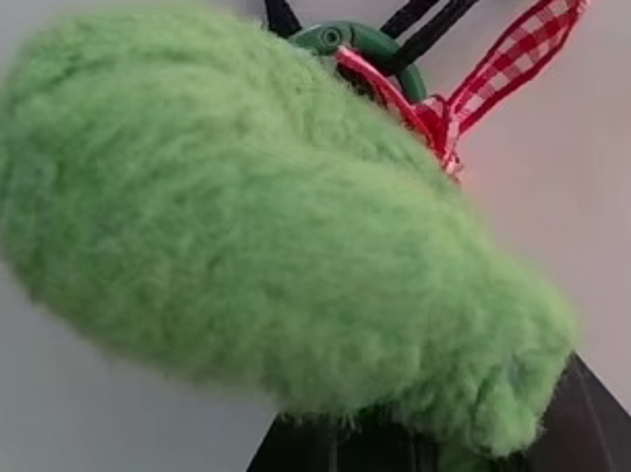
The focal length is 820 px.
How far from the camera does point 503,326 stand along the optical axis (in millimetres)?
62

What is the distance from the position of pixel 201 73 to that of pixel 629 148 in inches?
2.28

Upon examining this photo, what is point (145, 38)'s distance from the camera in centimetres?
6.5

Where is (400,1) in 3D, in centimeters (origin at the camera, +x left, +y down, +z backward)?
(-1.1, -3.1, -10.8)

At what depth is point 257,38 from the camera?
73mm

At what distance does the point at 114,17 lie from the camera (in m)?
0.066

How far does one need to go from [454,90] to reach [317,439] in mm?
55

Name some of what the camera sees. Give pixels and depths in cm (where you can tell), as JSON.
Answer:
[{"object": "small red-and-white checked ribbon", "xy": [569, 7]}, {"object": "fuzzy green pom-pom", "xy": [249, 237], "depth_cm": 5.7}]

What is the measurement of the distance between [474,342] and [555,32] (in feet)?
0.177

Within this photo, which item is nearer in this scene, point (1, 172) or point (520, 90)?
point (1, 172)

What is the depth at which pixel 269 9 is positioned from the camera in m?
0.113

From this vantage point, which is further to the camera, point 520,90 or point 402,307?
point 520,90

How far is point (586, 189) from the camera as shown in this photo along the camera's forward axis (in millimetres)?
100

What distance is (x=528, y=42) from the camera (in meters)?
0.101

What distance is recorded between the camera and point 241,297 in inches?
2.22

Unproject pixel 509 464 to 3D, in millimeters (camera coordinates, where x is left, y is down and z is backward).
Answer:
(-16, 19, -66)
